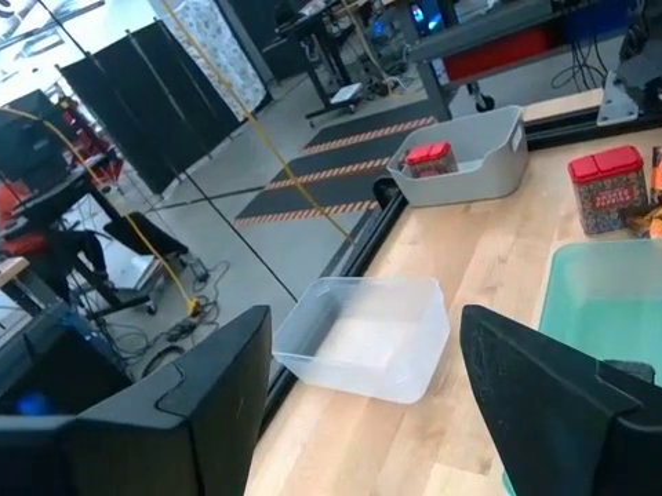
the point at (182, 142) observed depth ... 559.2 centimetres.
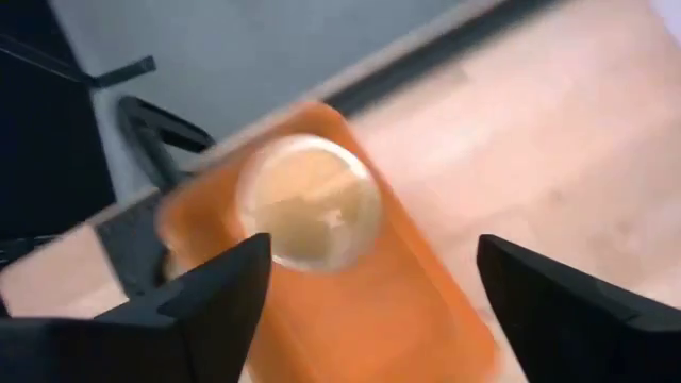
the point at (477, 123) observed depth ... 24.7 centimetres.
